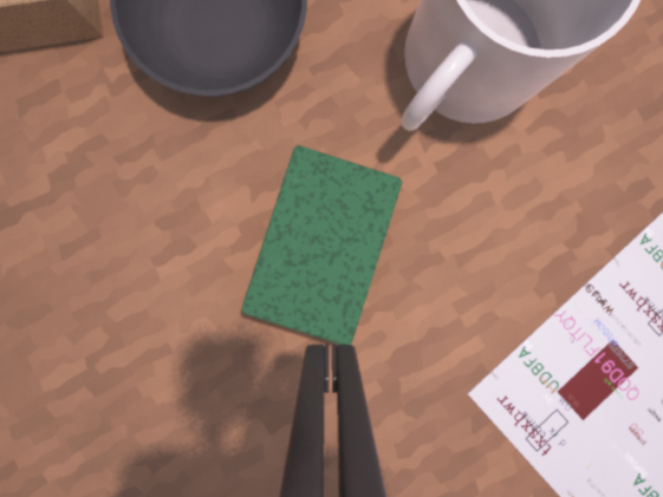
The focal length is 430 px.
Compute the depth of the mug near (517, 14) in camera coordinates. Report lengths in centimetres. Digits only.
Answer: 27.0
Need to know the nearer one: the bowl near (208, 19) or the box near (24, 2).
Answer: box
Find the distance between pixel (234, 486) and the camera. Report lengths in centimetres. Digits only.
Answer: 26.3
